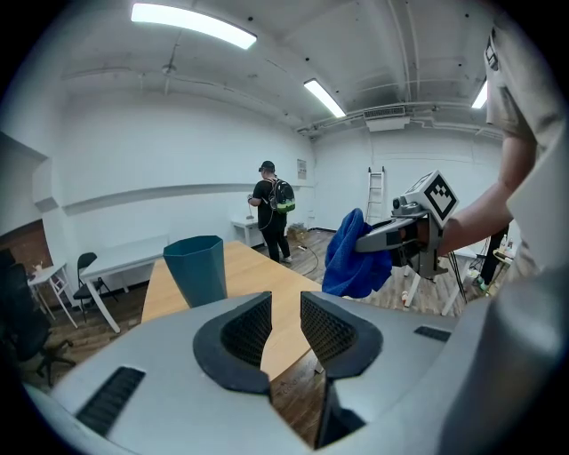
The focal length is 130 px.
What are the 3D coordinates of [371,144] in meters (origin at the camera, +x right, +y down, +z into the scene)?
(2.305, -2.247, 2.958)

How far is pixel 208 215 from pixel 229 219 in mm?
437

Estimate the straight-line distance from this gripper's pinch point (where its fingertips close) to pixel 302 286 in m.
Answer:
0.611

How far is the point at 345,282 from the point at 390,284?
2.120 metres

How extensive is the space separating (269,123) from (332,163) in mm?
2177

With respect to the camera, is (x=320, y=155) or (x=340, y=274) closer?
(x=340, y=274)

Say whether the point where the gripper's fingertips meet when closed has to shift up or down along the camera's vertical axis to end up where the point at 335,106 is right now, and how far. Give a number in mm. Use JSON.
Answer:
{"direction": "up", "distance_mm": 2305}

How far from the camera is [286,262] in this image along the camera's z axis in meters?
2.470

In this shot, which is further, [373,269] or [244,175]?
[244,175]

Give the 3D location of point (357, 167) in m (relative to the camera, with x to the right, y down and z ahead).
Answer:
(2.014, -1.677, 3.346)

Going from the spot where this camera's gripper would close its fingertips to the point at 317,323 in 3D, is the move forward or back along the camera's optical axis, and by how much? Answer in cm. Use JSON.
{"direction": "back", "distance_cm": 2.3}

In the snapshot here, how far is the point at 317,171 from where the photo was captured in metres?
4.220

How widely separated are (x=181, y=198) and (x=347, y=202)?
397.8 centimetres

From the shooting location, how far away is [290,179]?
3.561 metres

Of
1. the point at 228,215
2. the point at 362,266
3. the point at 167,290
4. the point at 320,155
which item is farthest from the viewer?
the point at 320,155

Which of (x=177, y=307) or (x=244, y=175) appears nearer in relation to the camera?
(x=177, y=307)

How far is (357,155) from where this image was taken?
3.269 meters

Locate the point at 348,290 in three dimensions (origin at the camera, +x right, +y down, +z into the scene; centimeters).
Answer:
(9.7, 9.8, 18.6)

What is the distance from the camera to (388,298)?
1347 millimetres

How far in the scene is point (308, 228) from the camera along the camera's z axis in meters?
4.468

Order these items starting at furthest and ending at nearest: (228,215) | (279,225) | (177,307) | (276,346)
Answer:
1. (228,215)
2. (279,225)
3. (177,307)
4. (276,346)

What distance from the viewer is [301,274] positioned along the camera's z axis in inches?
82.11

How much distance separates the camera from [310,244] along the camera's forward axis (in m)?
3.299

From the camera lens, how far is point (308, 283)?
68.1 cm

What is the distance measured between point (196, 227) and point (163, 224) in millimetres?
576

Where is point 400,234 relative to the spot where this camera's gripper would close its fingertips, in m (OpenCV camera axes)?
(0.160, -0.043, 0.053)

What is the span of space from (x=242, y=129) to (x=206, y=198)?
1.605 meters
